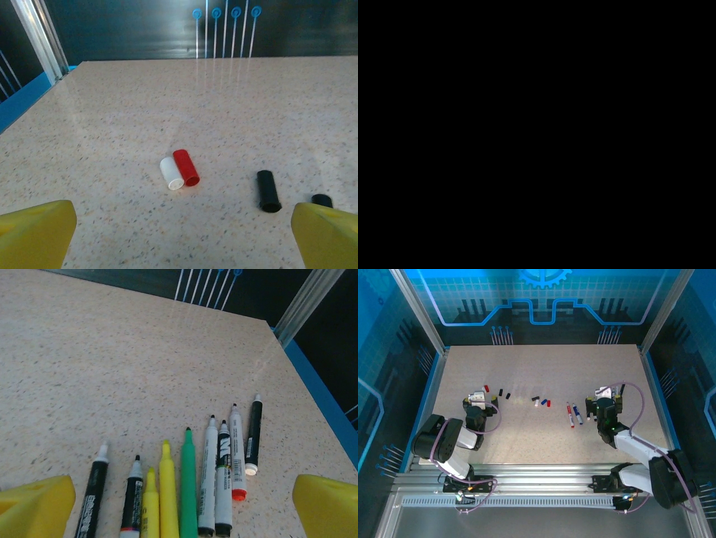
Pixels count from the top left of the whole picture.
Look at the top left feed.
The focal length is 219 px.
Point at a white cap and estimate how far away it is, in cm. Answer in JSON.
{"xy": [170, 173], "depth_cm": 20.7}
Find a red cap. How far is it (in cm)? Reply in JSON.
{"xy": [185, 167], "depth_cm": 21.0}
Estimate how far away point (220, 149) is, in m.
0.247
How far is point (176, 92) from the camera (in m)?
0.355
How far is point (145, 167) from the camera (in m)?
0.233
